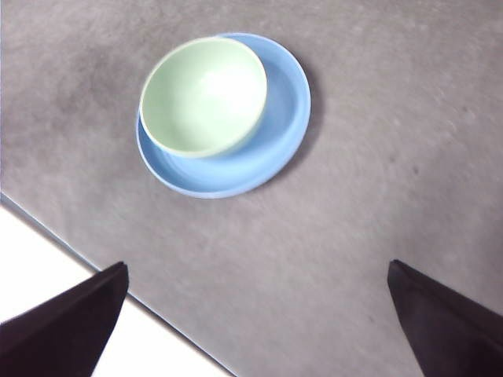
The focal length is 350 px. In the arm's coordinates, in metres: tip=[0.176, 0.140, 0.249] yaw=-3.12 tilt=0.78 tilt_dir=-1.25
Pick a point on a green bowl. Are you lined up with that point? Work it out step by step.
Green bowl: pixel (205, 96)
Where the gripper would land if lowered vertically: (324, 306)
Gap right in the image ≈ -0.121 m
Gap up in the image ≈ 0.231 m
Image right, in the arm's axes = (cos(yaw), sin(yaw)) = (cos(-3.12), sin(-3.12)) = (-1.000, -0.022)
Image up, in the arm's axes = (-sin(yaw), cos(yaw)) = (0.022, -1.000)
Move = gap right · image right + gap up · image up = -0.121 · (-1.000, -0.022) + 0.231 · (0.022, -1.000) = (0.126, -0.228) m
Target = tip + move = (0.176, 0.140) + (0.126, -0.228) = (0.302, -0.088) m
Distance to move = √(0.126² + (-0.228)²) = 0.260 m
Lined up (within 0.02 m)? 0.260 ≥ 0.02, so no
